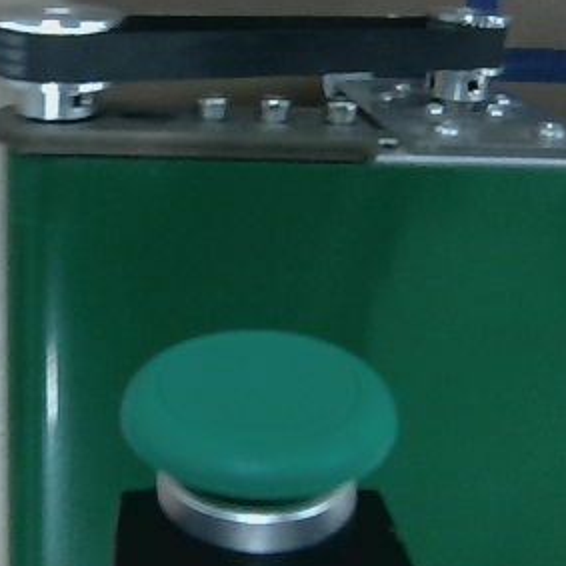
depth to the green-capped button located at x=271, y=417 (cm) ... 12
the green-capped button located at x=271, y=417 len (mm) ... 37
